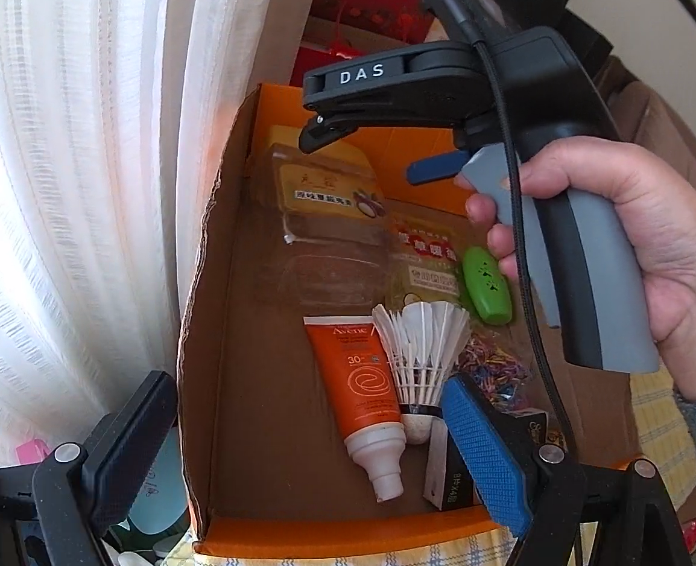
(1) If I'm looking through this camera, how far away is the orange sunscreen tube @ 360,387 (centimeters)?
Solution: 21 centimeters
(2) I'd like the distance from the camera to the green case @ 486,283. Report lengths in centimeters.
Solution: 29 centimeters
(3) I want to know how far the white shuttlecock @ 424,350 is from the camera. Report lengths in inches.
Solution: 8 inches
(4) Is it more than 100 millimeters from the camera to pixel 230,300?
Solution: yes
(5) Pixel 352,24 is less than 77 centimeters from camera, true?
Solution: yes
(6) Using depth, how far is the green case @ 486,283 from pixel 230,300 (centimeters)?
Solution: 20 centimeters
